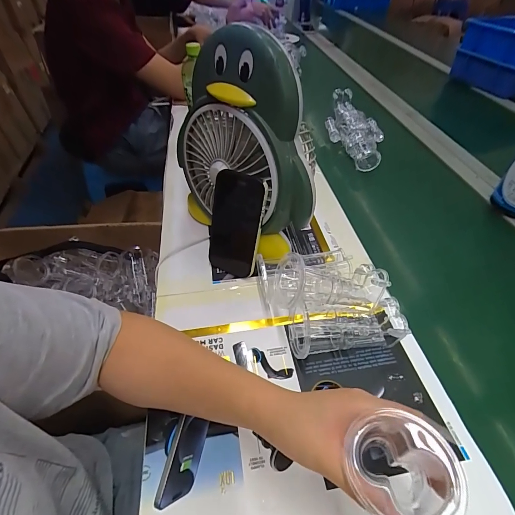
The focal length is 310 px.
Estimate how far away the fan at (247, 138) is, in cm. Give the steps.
Endpoints: (262, 27), (262, 232)
Physical span: about 30.1 cm
Apparent span = 232 - 27 = 205 px
Distance from the camera = focal length * physical span / apparent span = 310 * 30.1 / 205 = 45.5 cm
